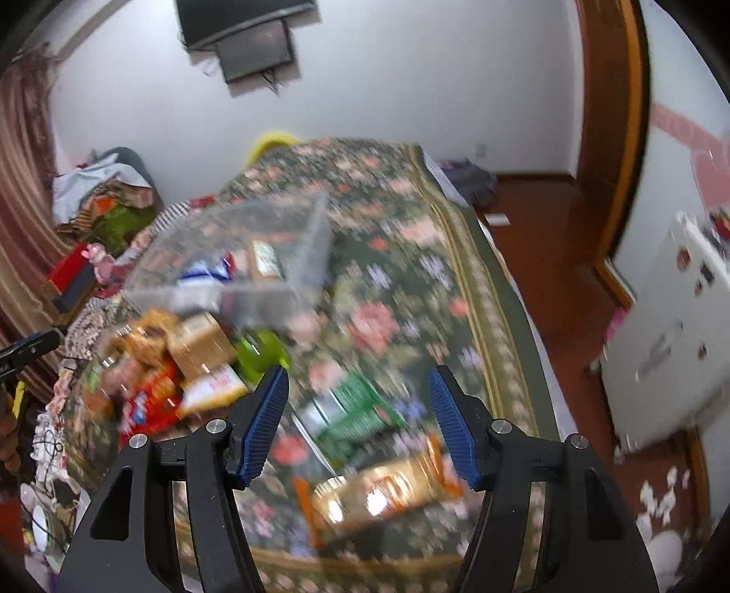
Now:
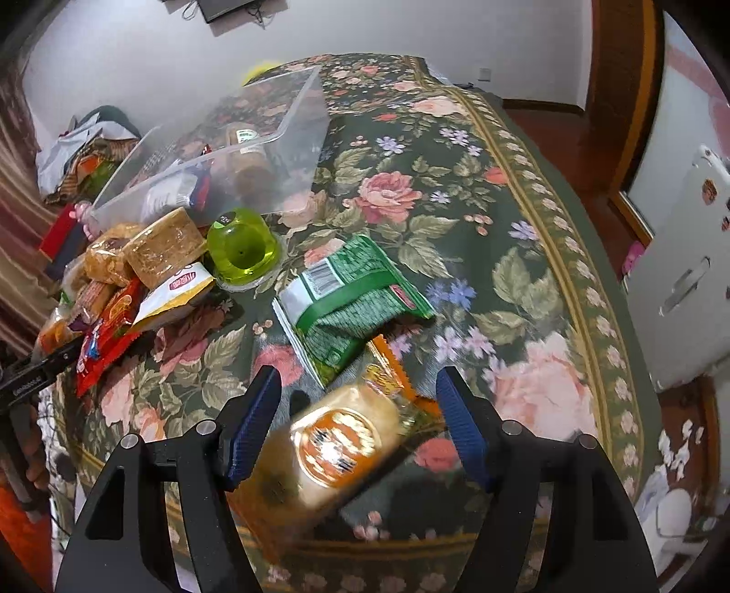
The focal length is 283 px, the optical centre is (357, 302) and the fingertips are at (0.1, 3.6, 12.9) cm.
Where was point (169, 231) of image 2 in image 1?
[207, 341]
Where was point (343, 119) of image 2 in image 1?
[344, 242]
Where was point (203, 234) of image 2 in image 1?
[231, 341]
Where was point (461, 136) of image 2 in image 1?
[437, 266]
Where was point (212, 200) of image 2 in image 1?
[235, 310]
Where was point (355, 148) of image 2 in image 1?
[350, 275]
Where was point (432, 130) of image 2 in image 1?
[414, 260]
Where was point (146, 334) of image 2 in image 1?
[189, 416]
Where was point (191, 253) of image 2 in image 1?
[223, 358]
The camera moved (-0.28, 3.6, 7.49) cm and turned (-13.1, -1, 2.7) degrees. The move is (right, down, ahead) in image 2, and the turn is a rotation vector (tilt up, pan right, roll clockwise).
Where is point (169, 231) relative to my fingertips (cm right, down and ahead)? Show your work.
Match in image 1: (207, 341)
Lens distortion: too large to triangulate
Depth ≈ 15.3 cm
Right of the camera ≈ -12.5 cm
Down from the camera ≈ -4.7 cm
From the fingertips = (right, down, depth) - fingertips = (-12.5, -4.7, 15.3) - (0.1, 3.6, 12.9) = (-12.6, -8.3, 2.4) cm
Between the fingers? no
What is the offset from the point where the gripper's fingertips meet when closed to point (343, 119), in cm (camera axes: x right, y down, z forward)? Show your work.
Match in image 1: (344, 242)
Lens distortion: too large to triangulate
Depth ≈ 25.6 cm
Right of the camera ≈ -1.4 cm
Down from the camera ≈ -19.6 cm
From the fingertips = (right, down, depth) - fingertips = (-1.4, -19.6, 25.6) - (0.1, 3.6, 12.9) = (-1.5, -23.2, 12.7) cm
Between the fingers? no
